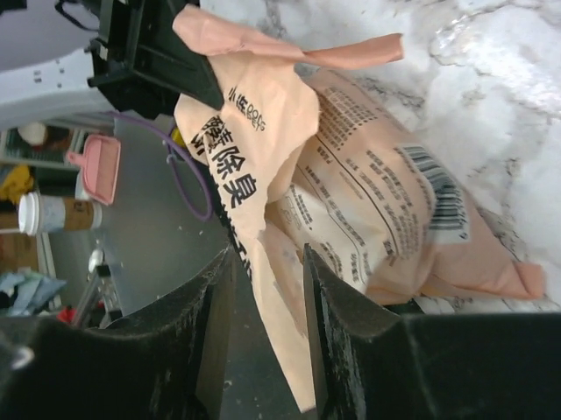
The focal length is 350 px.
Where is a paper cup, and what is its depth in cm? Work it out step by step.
Position in the image: (41, 213)
Edges: (60, 197), (60, 230)
Size in pixels = 230 - 197 = 33 px
True size ≈ 7.2 cm
Distance = focal length * true size / size in pixels = 350 * 7.2 / 33 = 76.4 cm
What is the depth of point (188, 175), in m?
0.535
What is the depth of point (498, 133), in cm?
24.7
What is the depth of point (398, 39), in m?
0.200
